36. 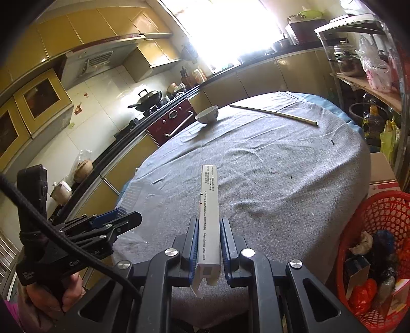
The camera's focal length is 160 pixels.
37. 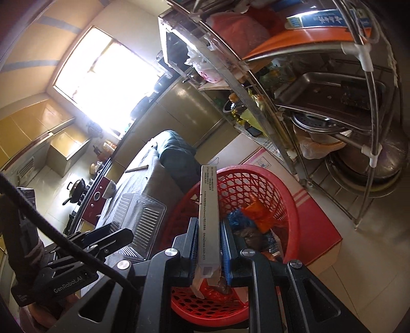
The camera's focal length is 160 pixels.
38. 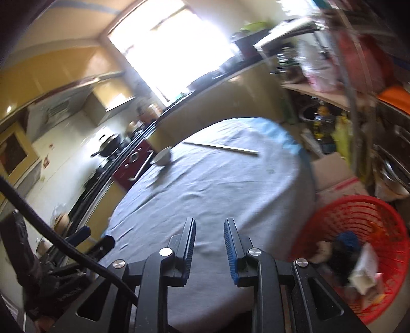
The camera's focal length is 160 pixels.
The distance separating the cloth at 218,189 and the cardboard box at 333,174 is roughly 37.5 cm.
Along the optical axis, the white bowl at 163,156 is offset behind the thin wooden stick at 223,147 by 17.1 cm.
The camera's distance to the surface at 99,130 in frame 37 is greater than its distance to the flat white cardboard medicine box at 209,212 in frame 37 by 174.0 cm.
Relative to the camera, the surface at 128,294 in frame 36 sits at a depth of 4.9 cm.
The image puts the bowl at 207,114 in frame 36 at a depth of 62.5 cm.
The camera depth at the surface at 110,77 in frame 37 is 154.3 cm.
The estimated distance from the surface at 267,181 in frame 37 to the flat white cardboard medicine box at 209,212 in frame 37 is 10.8 cm.
